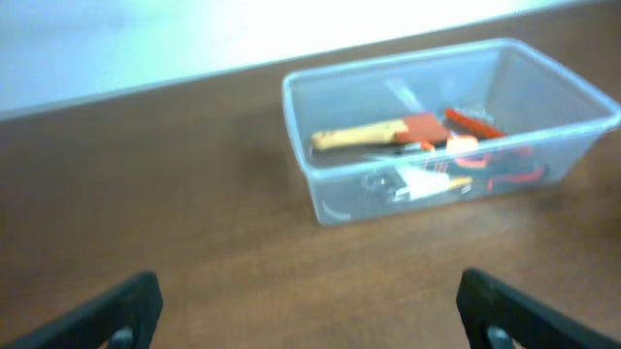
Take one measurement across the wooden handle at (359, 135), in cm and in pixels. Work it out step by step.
Actual size ≈ 12.5 cm
Edge pixels: (313, 142), (407, 129)
Apparent size = √((407 - 313)² + (142 - 129)²) = 95 px
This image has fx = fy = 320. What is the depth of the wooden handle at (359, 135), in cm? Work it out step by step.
Depth = focal length · actual size / apparent size = 320 · 12.5 / 95 = 42.1 cm
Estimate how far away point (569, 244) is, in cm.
31.5
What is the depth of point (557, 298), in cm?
28.1
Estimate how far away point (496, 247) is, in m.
0.320
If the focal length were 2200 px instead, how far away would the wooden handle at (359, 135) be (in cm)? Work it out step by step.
Depth = focal length · actual size / apparent size = 2200 · 12.5 / 95 = 289.5 cm
